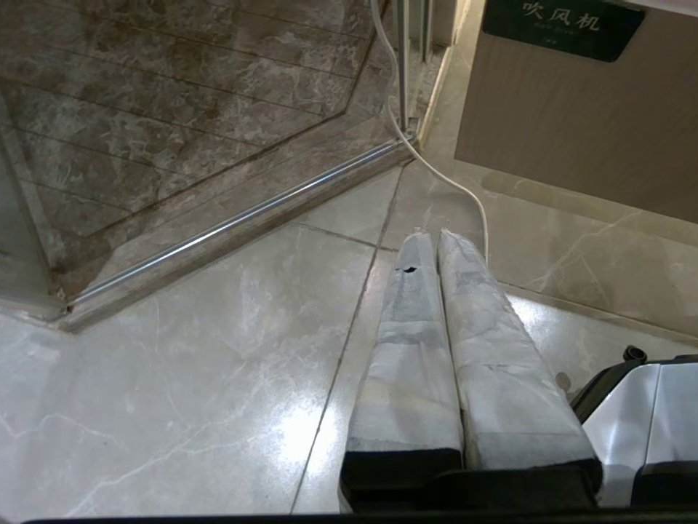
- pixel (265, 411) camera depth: 0.669 m
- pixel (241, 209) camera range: 0.721 m
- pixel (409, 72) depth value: 0.730 m
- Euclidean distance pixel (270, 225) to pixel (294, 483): 0.370 m
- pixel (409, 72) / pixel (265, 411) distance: 0.552 m
